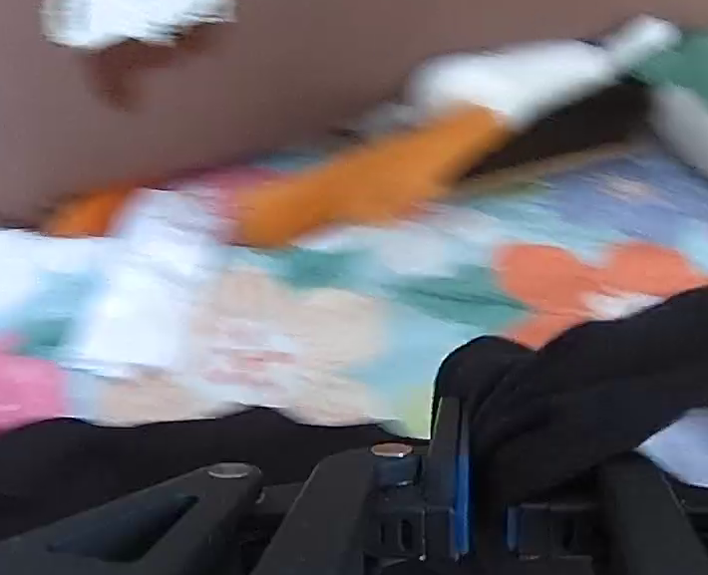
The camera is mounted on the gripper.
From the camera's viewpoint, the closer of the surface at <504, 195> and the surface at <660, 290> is the surface at <660, 290>.
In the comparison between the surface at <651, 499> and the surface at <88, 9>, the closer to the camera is the surface at <651, 499>.
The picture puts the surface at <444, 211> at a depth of fifty-one centimetres.
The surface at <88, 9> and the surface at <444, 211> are twenty-eight centimetres apart.
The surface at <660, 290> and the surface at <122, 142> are thirty-seven centimetres apart.
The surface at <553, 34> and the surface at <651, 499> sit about fifty centimetres from each other.
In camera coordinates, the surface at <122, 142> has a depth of forty-nine centimetres.
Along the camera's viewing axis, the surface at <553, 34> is fifty-three centimetres out.
